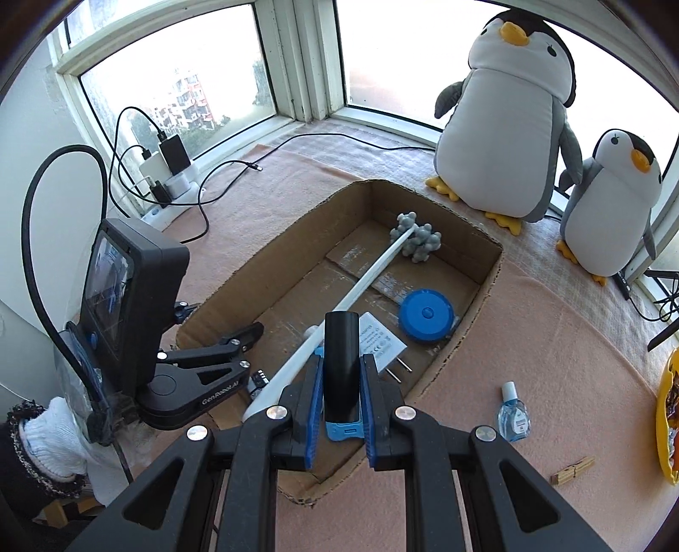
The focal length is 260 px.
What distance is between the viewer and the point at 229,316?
8.91 inches

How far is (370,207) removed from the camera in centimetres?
29.5

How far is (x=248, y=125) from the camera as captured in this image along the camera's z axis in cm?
46.2

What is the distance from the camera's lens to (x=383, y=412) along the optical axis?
80 millimetres

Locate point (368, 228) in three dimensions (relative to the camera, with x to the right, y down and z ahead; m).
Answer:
(0.032, -0.078, 0.299)

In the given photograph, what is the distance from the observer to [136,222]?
11.8cm

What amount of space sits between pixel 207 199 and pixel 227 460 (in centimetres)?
42.6

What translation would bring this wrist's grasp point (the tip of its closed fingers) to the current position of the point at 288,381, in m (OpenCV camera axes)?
(-0.040, 0.028, 0.060)

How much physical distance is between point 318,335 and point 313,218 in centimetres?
11.5

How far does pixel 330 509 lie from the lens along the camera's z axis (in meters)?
0.163

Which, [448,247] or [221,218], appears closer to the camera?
[448,247]

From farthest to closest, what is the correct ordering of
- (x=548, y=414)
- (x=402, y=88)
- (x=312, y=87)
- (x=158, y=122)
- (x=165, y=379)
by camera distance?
(x=312, y=87) → (x=402, y=88) → (x=158, y=122) → (x=548, y=414) → (x=165, y=379)

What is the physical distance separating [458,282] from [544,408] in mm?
162

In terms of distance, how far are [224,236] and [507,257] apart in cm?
36.9

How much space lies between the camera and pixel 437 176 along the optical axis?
34.3cm

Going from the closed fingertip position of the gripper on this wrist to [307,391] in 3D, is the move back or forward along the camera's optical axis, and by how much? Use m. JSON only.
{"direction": "back", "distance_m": 0.037}

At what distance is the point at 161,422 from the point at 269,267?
0.163m

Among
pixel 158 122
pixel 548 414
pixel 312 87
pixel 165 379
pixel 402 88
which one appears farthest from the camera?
pixel 312 87

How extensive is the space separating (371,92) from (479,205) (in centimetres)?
34.9

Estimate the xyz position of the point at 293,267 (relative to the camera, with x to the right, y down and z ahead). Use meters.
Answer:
(-0.047, -0.028, 0.260)

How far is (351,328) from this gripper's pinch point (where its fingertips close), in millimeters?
24

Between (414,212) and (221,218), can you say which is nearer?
(414,212)

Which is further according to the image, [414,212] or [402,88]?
[402,88]

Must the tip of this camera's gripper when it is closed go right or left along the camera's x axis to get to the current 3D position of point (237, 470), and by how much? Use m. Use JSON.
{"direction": "left", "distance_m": 0.027}

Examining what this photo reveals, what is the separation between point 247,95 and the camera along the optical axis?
40.8 centimetres

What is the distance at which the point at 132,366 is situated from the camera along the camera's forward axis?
9.7cm

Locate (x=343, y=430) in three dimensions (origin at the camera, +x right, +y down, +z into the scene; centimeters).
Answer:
(0.2, 10.4, 18.3)
